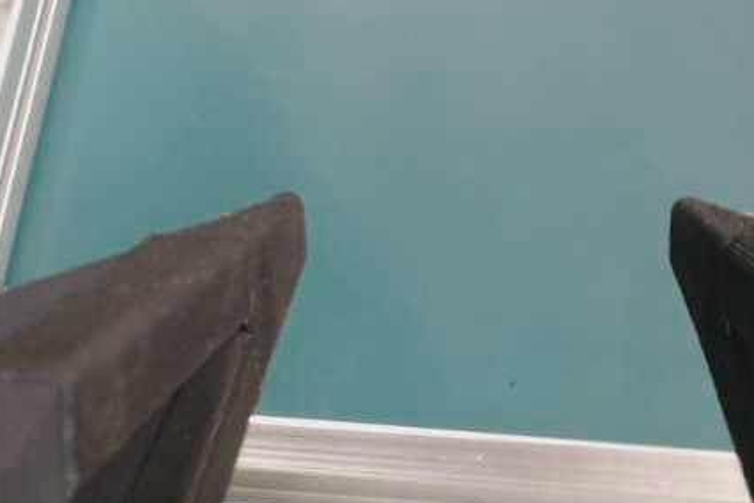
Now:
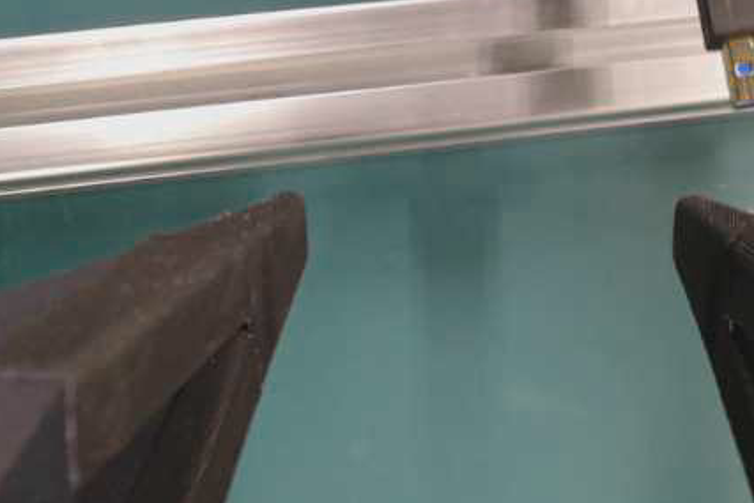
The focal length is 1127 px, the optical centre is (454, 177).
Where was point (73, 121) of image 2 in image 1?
out of view
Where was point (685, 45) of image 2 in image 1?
out of view
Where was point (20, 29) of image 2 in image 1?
[372, 401]
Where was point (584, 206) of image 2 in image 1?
out of view
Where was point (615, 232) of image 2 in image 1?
out of view
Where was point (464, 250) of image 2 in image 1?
out of view
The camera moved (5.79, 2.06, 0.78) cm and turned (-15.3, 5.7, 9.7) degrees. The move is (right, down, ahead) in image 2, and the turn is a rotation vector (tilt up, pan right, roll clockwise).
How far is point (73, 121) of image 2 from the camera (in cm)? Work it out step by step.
Match in image 1: out of view, so can't triangulate
Depth by eye ≈ 23.2 cm
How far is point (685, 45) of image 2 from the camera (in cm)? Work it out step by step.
Match in image 1: out of view, so can't triangulate
Depth by eye ≈ 24.8 cm
